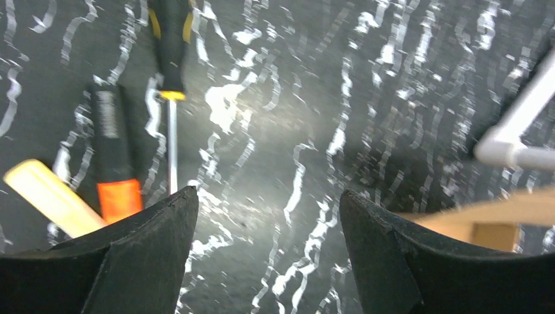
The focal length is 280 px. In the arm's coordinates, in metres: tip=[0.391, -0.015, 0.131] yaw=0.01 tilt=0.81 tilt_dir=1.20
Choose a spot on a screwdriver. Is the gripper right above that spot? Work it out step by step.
Screwdriver: pixel (169, 46)
Spot straight below the gripper: (222, 162)
Offset right in the image ≈ -0.042 m
Offset up in the image ≈ 0.091 m
Image right, in the arm's axes = (cos(yaw), sin(yaw)) = (cos(0.01), sin(0.01)) = (1.000, 0.010)
Image up, in the arm's axes = (-sin(yaw), cos(yaw)) = (-0.010, 1.000)
Move = offset right * image right + offset up * image up = -0.042 * (1.000, 0.010) + 0.091 * (-0.010, 1.000) = (-0.043, 0.091) m
Goal = tip + move = (0.391, -0.015) + (-0.043, 0.091) = (0.348, 0.076) m
Length of the move = sqrt((-0.043)^2 + 0.091^2) = 0.101 m
Lined up (within 0.02 m)? 0.101 >= 0.02, so no
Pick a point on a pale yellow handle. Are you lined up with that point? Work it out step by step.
Pale yellow handle: pixel (49, 197)
Spot straight below the gripper: (222, 162)
Offset right in the image ≈ -0.126 m
Offset up in the image ≈ -0.016 m
Image right, in the arm's axes = (cos(yaw), sin(yaw)) = (cos(0.01), sin(0.01)) = (1.000, 0.010)
Image up, in the arm's axes = (-sin(yaw), cos(yaw)) = (-0.010, 1.000)
Move = offset right * image right + offset up * image up = -0.126 * (1.000, 0.010) + (-0.016) * (-0.010, 1.000) = (-0.126, -0.017) m
Goal = tip + move = (0.391, -0.015) + (-0.126, -0.017) = (0.265, -0.032) m
Length of the move = sqrt((-0.126)^2 + (-0.017)^2) = 0.127 m
Lined up (within 0.02 m)? 0.127 >= 0.02, so no
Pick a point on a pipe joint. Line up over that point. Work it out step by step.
Pipe joint: pixel (516, 142)
Spot straight below the gripper: (222, 162)
Offset right in the image ≈ 0.343 m
Offset up in the image ≈ 0.015 m
Image right, in the arm's axes = (cos(yaw), sin(yaw)) = (cos(0.01), sin(0.01)) = (1.000, 0.010)
Image up, in the arm's axes = (-sin(yaw), cos(yaw)) = (-0.010, 1.000)
Move = offset right * image right + offset up * image up = 0.343 * (1.000, 0.010) + 0.015 * (-0.010, 1.000) = (0.343, 0.018) m
Goal = tip + move = (0.391, -0.015) + (0.343, 0.018) = (0.734, 0.003) m
Length of the move = sqrt(0.343^2 + 0.018^2) = 0.343 m
Already lined up (within 0.02 m)? 0.343 >= 0.02, so no
